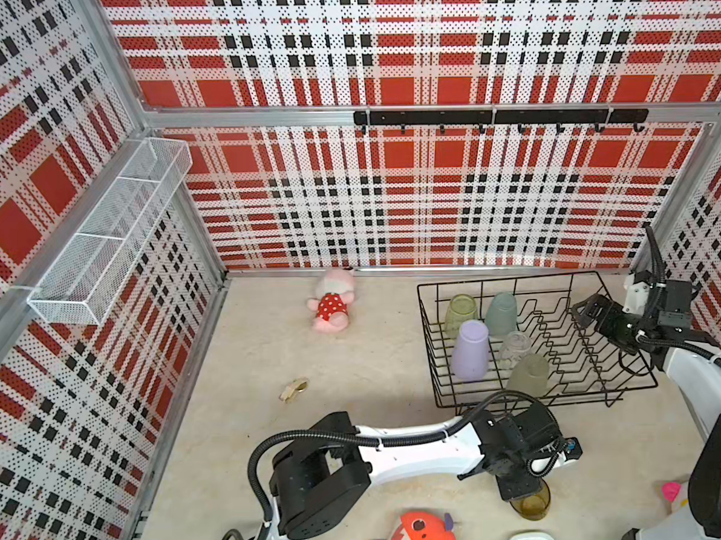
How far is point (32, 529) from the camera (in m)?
0.658
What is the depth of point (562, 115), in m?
0.895
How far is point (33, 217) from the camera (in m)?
0.670
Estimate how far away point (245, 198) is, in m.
1.095
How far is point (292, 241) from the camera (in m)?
1.211
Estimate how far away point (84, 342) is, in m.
0.772
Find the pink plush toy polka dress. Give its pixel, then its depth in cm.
(334, 289), 110.7 cm
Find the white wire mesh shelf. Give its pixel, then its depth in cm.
(107, 246), 75.5 cm
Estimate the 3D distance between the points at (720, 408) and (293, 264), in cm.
106.5
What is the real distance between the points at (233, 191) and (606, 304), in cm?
88.4
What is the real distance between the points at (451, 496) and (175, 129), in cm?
95.7
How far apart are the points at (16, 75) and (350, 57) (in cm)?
51.9
